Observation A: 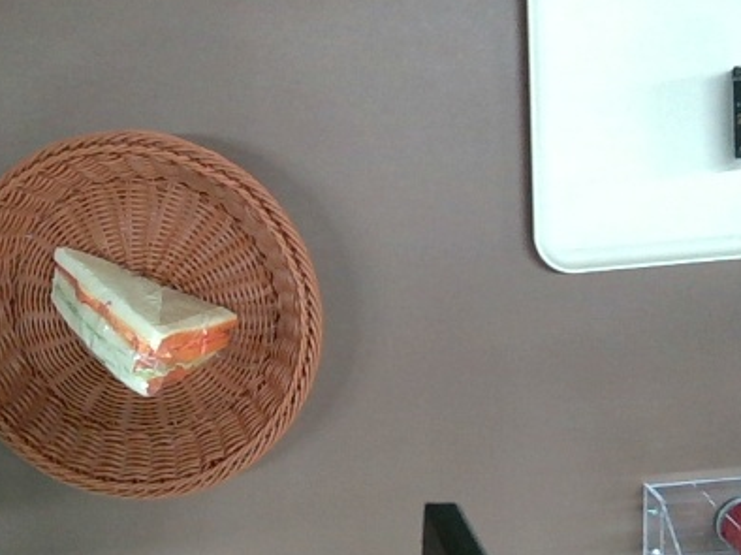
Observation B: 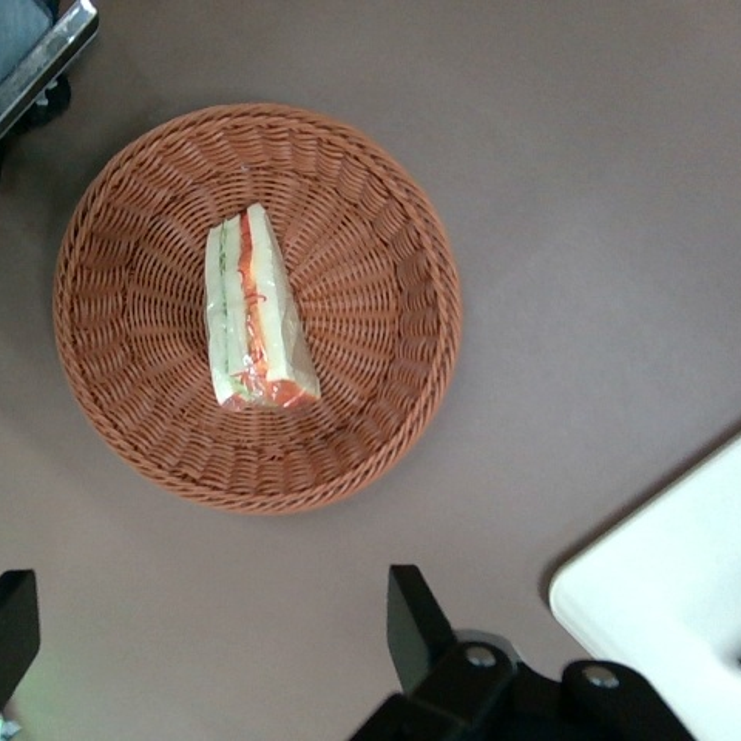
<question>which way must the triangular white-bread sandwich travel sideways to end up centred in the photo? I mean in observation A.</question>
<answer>Right</answer>
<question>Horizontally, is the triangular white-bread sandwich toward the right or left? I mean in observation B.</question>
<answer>Left</answer>
